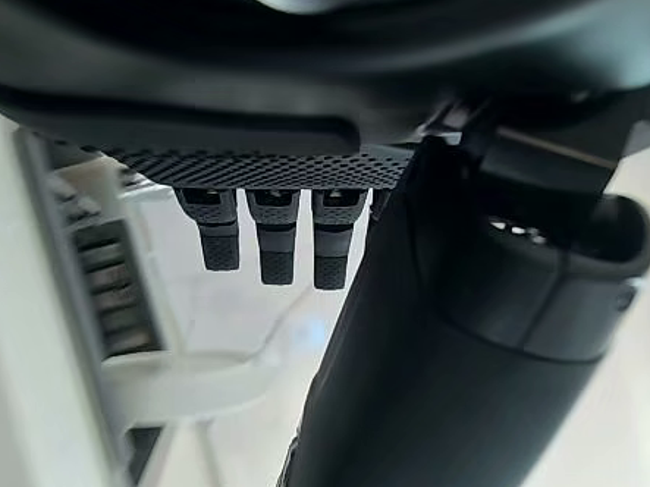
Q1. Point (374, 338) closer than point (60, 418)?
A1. yes

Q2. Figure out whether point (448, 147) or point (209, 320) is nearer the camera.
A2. point (448, 147)

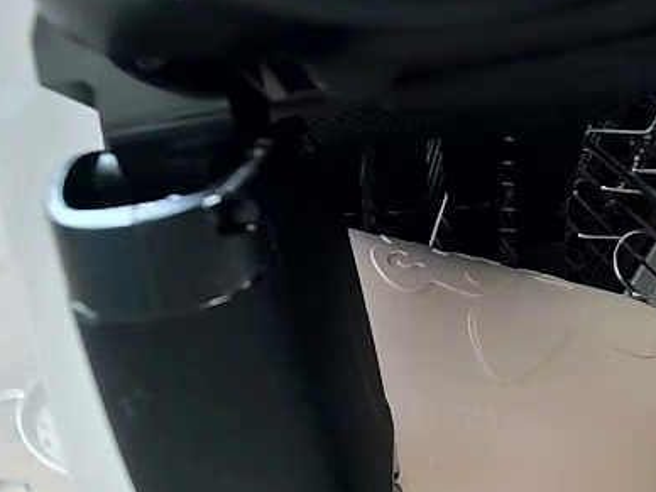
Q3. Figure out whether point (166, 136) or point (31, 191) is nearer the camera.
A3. point (166, 136)

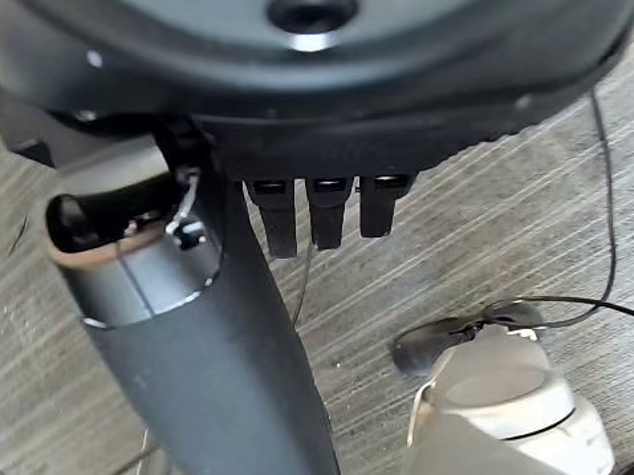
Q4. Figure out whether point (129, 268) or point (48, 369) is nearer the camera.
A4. point (129, 268)

